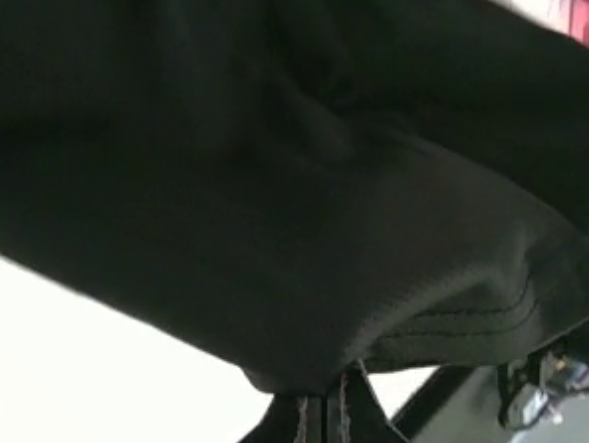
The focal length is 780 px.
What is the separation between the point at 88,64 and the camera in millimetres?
223

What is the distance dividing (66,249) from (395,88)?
0.134m

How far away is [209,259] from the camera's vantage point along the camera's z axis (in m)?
0.180

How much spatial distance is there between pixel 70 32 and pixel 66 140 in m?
0.030

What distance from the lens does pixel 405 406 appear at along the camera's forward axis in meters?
0.464

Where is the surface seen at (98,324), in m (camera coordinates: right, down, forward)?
(-0.068, 0.036, 0.271)

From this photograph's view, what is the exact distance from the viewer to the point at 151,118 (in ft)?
0.745

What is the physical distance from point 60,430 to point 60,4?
0.142m

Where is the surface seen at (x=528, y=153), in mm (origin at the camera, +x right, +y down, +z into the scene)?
(74, -21, 244)

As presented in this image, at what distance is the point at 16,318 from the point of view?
0.809ft

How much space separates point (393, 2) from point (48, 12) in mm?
118

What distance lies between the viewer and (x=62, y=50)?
219mm

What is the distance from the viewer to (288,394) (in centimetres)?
12.3

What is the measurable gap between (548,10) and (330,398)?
388 mm

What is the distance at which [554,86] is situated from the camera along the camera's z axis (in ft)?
0.811

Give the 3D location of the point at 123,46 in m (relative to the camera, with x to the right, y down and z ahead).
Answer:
(-0.049, -0.050, 0.230)

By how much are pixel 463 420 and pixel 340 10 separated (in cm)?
33.9

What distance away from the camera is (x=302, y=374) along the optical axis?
13.4cm
